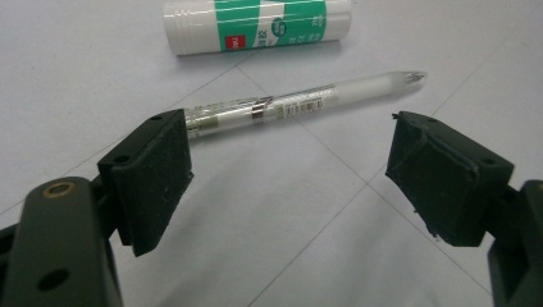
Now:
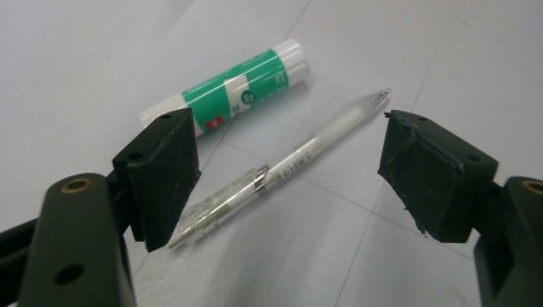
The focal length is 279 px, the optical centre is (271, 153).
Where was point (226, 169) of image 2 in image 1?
[229, 92]
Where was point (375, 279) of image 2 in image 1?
[347, 251]
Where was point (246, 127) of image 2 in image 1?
[265, 62]
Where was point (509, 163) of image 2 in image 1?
hidden
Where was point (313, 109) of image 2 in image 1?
[339, 69]
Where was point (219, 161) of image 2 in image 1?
[225, 83]
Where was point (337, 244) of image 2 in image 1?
[317, 201]
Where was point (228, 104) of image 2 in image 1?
[256, 27]
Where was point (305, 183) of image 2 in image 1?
[305, 132]
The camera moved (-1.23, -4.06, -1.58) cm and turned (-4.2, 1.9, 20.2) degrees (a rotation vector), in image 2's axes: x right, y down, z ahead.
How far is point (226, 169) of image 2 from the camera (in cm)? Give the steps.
In image 1: (229, 92)
Lens distortion: small
With the camera's turn undone = (229, 92) rotated by (4.2, -1.9, -20.2) degrees = (196, 91)
Disparity in y = 91 − 169 = -78 px
Pixels from centre = 91 − 153 = -62 px
Depth = (focal length × move down − pixels from centre × move ahead) / disparity = (279 × (-4.06) − (-62) × (-1.58)) / (-78) = (-1132.74 − 97.96) / (-78) = -1230.7 / (-78) = 15.8 cm
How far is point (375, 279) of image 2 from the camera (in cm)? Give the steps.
In image 1: (347, 251)
Lens distortion: small
With the camera's turn undone = (347, 251) rotated by (4.2, -1.9, -20.2) degrees = (361, 199)
Disparity in y = 199 − 279 = -80 px
Pixels from centre = 199 − 153 = 46 px
Depth = (focal length × move down − pixels from centre × move ahead) / disparity = (279 × (-4.06) − 46 × (-1.58)) / (-80) = (-1132.74 − (-72.68)) / (-80) = -1060.06 / (-80) = 13.3 cm
